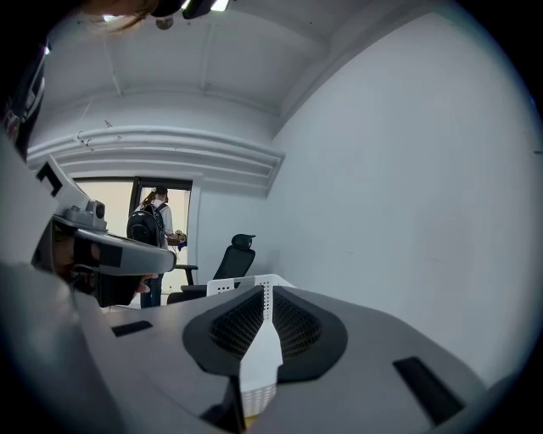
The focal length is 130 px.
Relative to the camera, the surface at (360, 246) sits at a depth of 0.642 m.
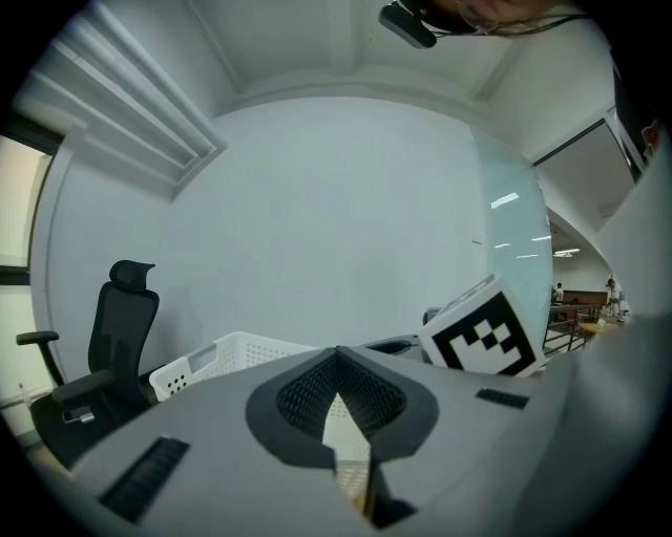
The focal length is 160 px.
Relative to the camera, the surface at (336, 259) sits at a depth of 0.847 m.
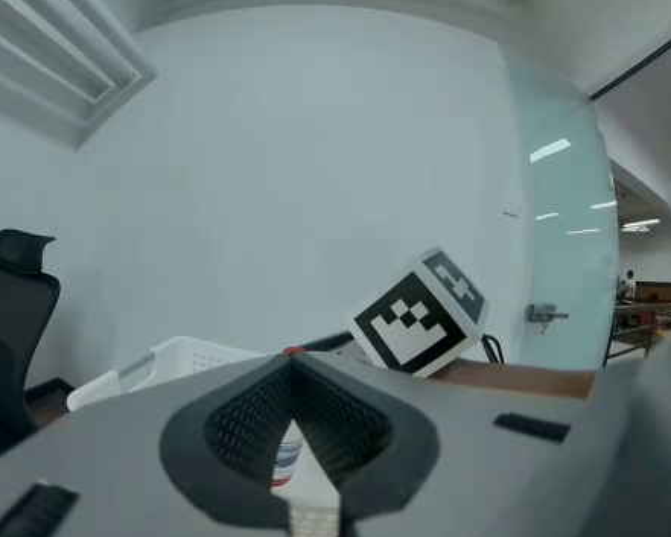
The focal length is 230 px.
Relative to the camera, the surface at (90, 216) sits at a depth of 0.727 m.
